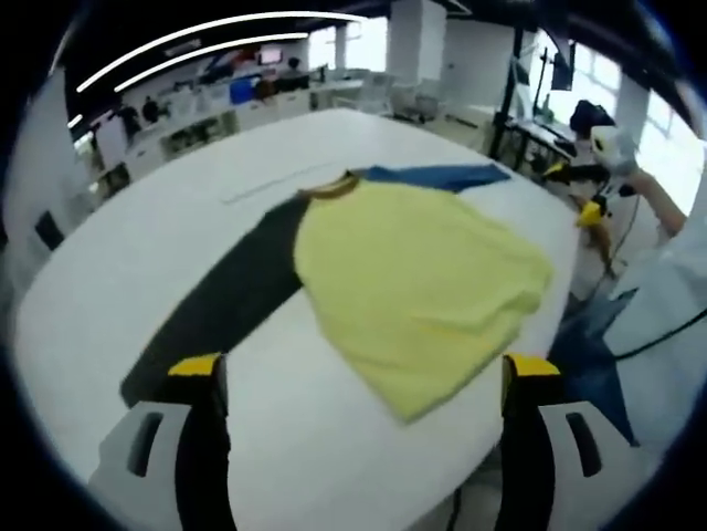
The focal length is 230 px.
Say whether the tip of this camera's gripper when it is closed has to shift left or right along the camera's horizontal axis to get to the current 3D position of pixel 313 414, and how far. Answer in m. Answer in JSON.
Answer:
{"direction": "left", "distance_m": 0.043}

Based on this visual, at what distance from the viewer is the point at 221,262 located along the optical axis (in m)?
0.302

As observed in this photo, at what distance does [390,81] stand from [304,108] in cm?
96.7

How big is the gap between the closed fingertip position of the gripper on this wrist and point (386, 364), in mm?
110

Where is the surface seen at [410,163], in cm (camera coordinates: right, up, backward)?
(12.0, 23.9, -54.6)

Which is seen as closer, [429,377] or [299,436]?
[299,436]

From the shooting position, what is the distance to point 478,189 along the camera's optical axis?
1.567 ft

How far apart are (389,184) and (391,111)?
7.600ft

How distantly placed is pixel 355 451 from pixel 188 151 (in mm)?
4318

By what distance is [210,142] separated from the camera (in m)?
2.851

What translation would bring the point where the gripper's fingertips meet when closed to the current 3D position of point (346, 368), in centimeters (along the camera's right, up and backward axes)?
(-1.3, -5.8, -9.0)

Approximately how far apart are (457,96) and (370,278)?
4.924m

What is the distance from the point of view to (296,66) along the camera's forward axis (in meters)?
3.000

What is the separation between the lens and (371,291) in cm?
27.8

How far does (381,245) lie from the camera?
0.332 meters

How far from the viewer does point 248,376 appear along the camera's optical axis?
0.198m

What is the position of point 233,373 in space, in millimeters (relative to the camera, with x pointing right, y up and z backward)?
(-136, -121, -198)

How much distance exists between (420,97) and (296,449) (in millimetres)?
3769

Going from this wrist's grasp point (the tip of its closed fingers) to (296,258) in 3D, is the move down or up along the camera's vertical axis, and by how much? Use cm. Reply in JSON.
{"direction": "up", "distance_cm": 5.1}

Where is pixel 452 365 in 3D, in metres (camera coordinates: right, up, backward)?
(0.093, -0.111, -0.212)

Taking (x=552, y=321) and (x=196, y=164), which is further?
(x=196, y=164)

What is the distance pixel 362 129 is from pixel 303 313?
0.715 metres

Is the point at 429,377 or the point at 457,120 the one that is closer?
the point at 429,377

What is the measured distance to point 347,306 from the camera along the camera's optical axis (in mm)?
262

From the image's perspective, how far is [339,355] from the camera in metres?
0.223

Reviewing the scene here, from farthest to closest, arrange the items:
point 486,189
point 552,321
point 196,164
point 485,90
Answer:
point 485,90 > point 196,164 > point 486,189 > point 552,321

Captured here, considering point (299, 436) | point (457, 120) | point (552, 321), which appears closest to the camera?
point (299, 436)
